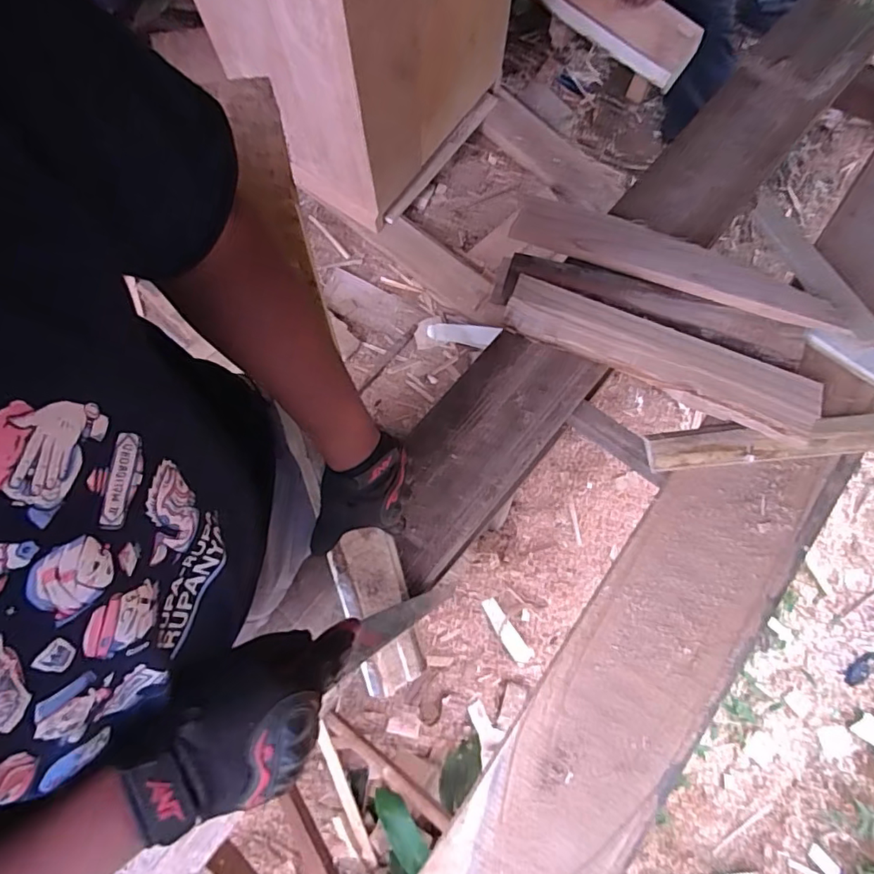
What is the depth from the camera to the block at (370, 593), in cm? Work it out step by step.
Edge pixels: (355, 531), (399, 690)
Physical size across the line of sight ≈ 19.7 cm
Apparent size = √((399 - 355)² + (690 - 531)²) = 165 px
Focal length ≈ 530 px
Depth = focal length × physical size / apparent size = 530 × 19.7 / 165 = 63.3 cm
